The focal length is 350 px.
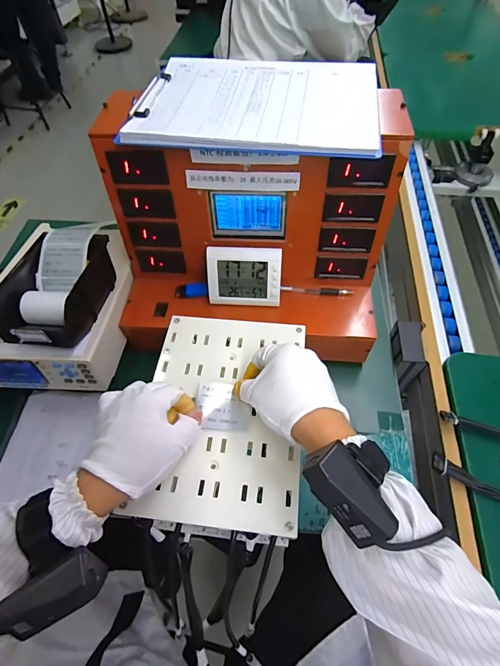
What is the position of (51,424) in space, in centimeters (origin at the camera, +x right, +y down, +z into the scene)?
(-31.5, 14.6, 55.5)

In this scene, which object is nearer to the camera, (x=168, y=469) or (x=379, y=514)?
(x=379, y=514)

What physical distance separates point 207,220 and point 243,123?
0.140 m

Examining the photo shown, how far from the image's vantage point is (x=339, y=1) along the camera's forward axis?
939 millimetres

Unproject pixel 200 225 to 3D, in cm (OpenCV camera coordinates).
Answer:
(-7.4, -16.2, 52.4)

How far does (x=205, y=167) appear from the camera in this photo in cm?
46.3

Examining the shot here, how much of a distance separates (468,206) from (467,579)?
139.6 cm

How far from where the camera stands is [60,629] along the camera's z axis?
1.528 ft

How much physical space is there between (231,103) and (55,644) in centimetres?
74.3

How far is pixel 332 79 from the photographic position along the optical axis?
47.5cm

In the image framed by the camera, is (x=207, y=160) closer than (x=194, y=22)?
Yes

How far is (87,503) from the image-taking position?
0.923 ft

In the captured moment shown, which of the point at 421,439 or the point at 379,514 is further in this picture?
the point at 421,439

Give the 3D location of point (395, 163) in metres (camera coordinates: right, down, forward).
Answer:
(0.181, -0.211, 0.435)

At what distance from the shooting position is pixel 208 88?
1.582 ft

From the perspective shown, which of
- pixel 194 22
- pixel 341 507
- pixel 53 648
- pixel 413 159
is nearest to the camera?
pixel 341 507

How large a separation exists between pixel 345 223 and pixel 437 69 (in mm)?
1439

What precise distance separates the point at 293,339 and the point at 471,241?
1.169 meters

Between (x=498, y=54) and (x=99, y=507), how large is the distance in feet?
5.954

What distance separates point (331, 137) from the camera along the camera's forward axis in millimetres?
400

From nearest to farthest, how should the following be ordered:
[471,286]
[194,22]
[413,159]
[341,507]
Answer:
[341,507]
[413,159]
[471,286]
[194,22]

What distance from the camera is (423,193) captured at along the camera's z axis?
2.746ft

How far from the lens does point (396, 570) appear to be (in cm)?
23.7
